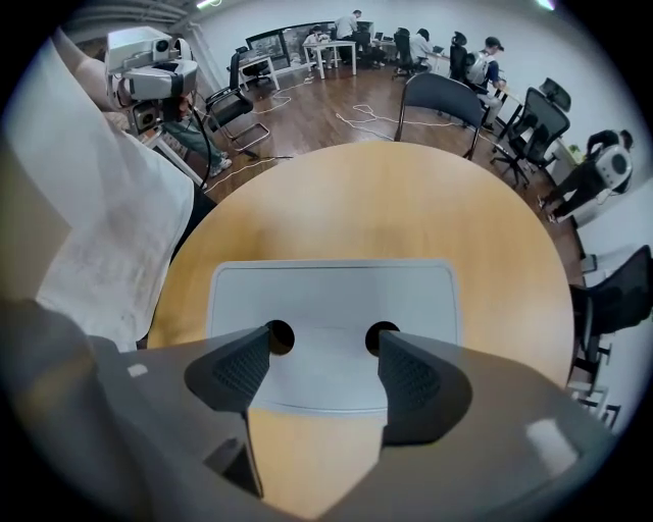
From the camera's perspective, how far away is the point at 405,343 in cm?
6.6

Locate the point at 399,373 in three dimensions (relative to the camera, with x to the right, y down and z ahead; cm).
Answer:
(3.9, 6.2, 6.5)

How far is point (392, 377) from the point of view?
0.235 ft

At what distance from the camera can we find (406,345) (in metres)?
0.064

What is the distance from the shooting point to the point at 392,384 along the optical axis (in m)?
0.071

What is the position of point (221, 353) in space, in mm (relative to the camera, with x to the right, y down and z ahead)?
(-44, 41, 52)

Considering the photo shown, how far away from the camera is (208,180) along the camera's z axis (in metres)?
1.297

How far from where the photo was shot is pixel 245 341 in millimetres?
70

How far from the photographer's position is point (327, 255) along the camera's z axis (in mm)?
258

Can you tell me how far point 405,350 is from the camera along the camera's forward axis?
62 millimetres

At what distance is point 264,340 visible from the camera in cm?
8.6

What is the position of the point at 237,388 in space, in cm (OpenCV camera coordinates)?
(-4.5, 6.7, 5.6)
